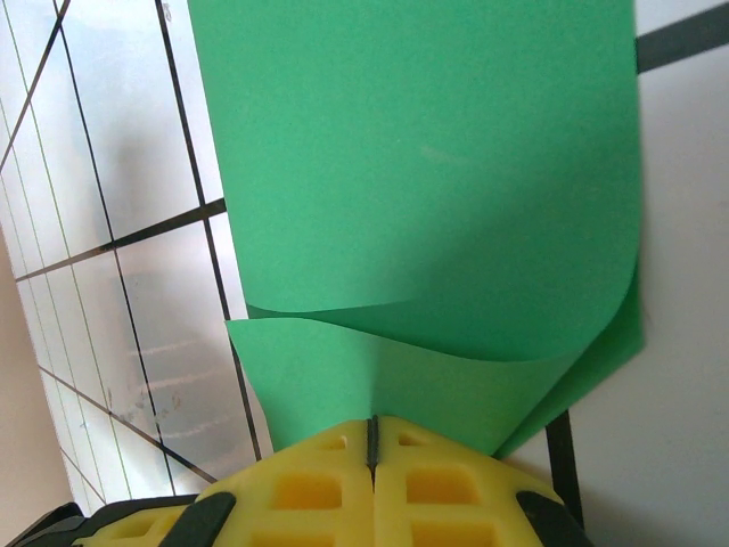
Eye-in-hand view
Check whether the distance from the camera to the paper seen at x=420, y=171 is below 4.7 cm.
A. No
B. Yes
A.
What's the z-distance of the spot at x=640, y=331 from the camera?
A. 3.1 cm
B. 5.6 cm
B.
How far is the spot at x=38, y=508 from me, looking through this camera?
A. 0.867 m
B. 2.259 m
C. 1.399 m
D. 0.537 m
D.
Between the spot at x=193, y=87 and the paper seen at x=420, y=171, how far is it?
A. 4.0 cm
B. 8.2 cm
B.
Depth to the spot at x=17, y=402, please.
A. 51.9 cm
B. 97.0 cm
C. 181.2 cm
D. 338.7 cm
A.
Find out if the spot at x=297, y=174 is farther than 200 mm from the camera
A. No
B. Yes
A.
